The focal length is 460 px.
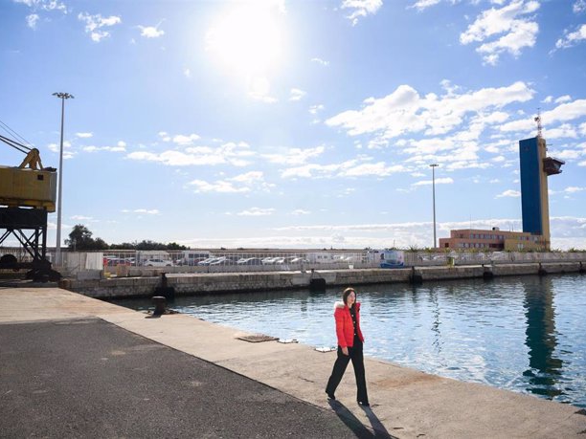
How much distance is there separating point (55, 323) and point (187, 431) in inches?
425

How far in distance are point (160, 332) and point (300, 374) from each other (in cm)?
641

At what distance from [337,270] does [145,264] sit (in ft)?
69.5

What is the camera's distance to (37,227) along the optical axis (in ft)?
109

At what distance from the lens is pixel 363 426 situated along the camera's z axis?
6110 millimetres

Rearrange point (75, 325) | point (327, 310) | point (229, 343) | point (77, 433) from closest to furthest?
point (77, 433), point (229, 343), point (75, 325), point (327, 310)

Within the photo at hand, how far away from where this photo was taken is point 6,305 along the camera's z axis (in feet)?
64.7

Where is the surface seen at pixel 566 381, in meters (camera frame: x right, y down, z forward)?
(7.38, 4.37, 12.45)

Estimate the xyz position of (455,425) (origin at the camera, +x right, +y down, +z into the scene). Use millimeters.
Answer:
(2131, 2704, 6057)

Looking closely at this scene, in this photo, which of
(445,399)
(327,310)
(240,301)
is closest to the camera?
(445,399)

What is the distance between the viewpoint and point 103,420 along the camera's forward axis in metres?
6.30

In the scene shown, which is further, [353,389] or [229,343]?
[229,343]

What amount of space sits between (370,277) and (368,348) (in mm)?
32637

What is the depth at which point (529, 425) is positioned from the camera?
19.7 ft

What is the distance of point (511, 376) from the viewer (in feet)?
42.2

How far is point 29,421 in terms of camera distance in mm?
6226

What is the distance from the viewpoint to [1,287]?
2891 cm

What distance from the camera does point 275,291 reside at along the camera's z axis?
42345 mm

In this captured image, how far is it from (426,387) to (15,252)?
197ft

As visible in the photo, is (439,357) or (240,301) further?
(240,301)

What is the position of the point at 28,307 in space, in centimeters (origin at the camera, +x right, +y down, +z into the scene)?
(-1094, 365, 1912)

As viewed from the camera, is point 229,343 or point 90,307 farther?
point 90,307

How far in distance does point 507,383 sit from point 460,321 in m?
11.9
